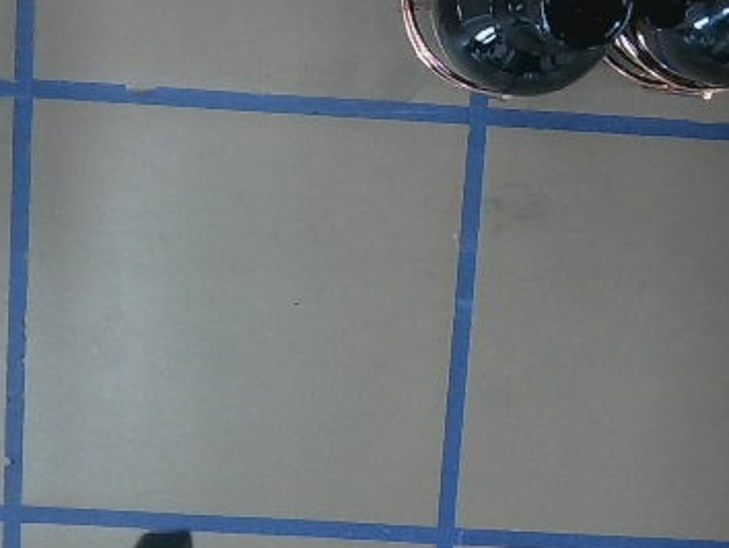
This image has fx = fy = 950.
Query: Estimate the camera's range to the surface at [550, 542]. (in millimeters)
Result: around 556 millimetres
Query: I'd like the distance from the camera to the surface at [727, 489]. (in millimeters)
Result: around 546 millimetres
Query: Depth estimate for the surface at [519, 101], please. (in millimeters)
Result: around 505 millimetres
